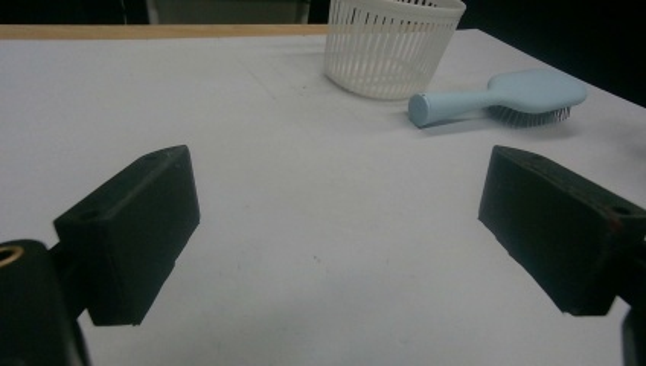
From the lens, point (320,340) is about 15.2 cm away.
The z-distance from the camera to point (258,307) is 15.8 cm.
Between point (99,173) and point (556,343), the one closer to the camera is point (556,343).
